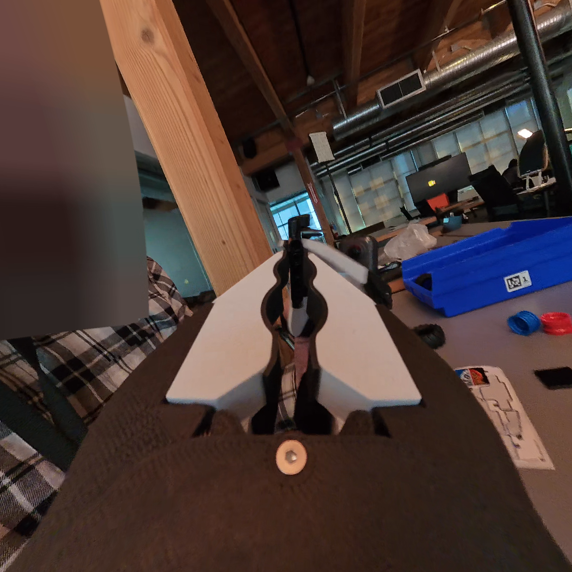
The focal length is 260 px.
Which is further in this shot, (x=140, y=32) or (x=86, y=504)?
(x=140, y=32)

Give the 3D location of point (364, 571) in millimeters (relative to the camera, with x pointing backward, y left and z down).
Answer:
(-38, -11, 41)

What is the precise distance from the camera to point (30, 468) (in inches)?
6.70

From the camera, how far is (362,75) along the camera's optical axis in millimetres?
4152

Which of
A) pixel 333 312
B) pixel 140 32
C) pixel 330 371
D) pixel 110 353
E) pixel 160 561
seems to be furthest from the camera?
pixel 140 32

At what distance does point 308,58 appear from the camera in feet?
11.964

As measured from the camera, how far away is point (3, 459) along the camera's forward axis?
163 mm

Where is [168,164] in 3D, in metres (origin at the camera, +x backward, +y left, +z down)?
(-0.763, 0.342, -0.357)

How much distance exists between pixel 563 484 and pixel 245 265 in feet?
2.302

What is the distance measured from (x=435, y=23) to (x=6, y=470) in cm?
552.5

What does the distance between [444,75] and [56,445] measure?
18.770 ft

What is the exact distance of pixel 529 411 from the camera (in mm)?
253

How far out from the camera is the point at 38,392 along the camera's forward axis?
0.194 meters

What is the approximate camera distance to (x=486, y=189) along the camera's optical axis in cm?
230.6

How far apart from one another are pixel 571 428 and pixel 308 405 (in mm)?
231

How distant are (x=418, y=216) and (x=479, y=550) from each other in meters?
5.531

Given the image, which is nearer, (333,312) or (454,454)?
(454,454)

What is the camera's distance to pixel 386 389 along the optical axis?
6.6 cm

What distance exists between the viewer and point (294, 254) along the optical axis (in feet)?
0.465

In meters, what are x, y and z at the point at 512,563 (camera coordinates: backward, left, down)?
(-0.038, -0.033, 0.041)

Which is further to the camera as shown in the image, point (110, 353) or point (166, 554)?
point (110, 353)

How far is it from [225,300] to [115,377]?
0.207 metres

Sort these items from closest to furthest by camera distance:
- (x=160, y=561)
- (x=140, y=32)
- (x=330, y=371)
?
(x=160, y=561), (x=330, y=371), (x=140, y=32)
